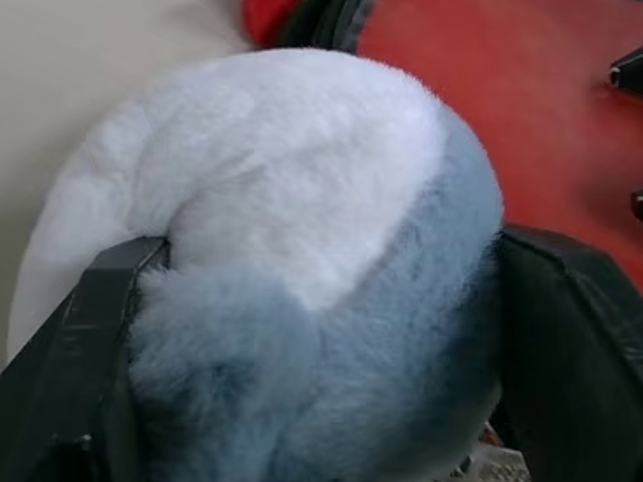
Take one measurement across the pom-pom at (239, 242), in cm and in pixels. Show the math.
Real span ≈ 6.7 cm
Endpoints: (120, 105), (439, 473)
Span in the image = √((439 - 120)² + (473 - 105)²) = 487 px
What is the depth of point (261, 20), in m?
0.170
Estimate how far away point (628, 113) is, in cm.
16.6
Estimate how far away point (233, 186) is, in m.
0.087
